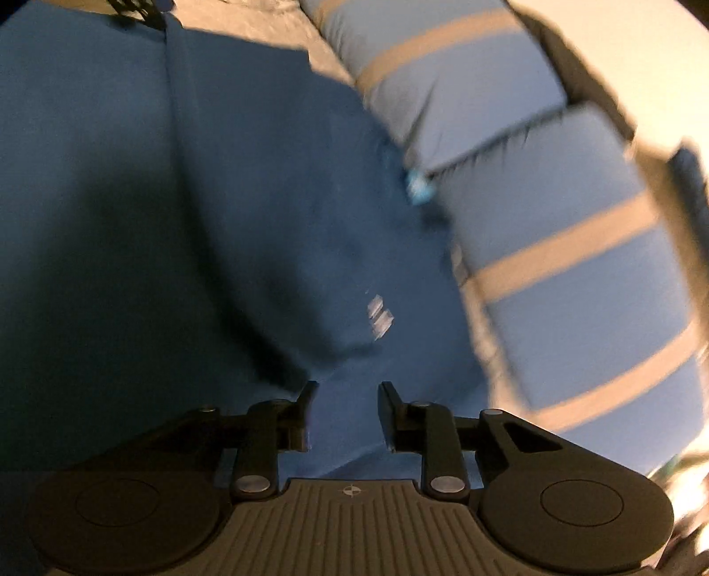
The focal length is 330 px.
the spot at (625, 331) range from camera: 0.33m
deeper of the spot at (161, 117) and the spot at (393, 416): The spot at (161, 117)
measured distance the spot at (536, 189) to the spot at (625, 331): 0.22m
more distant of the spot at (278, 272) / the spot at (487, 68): The spot at (487, 68)
